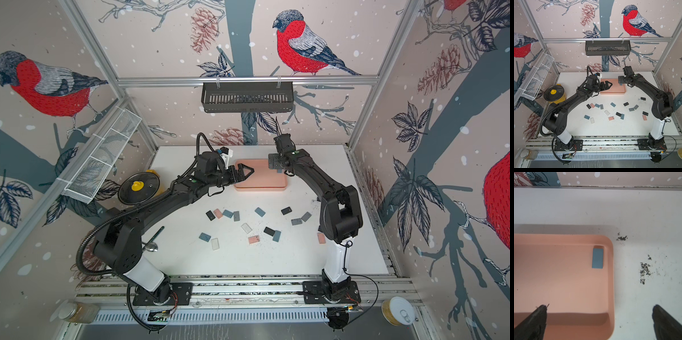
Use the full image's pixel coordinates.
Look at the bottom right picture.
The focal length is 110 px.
side shift to align with the small slate-blue rectangular rubber eraser located at (597,258)	0.6 cm left
forward reach from the jaw tips to the shallow salmon-pink plastic storage box located at (550,239)	16.6 cm
the small slate-blue rectangular rubber eraser located at (597,258) along-axis distance ahead of gripper	15.0 cm
gripper lateral delta to the shallow salmon-pink plastic storage box located at (550,239)	11.4 cm left
